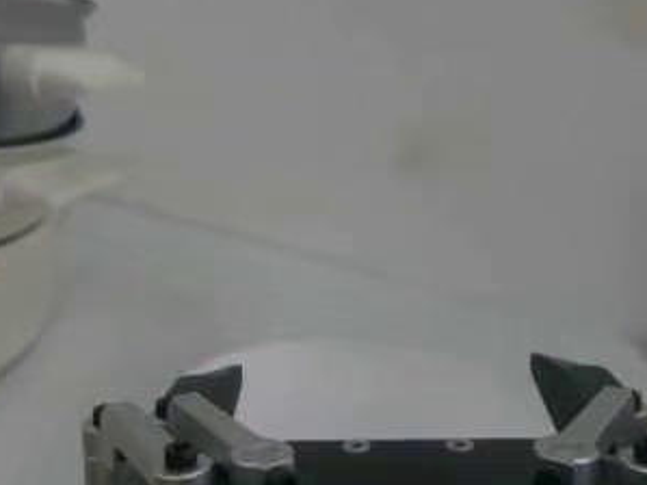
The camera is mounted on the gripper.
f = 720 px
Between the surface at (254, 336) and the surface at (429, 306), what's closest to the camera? The surface at (254, 336)
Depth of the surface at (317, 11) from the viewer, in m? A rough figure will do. 0.69 m
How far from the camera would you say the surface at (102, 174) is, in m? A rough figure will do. 0.43 m
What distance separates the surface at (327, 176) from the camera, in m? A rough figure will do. 0.73 m
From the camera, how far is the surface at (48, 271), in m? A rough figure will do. 0.46 m
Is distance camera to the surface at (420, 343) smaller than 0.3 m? No
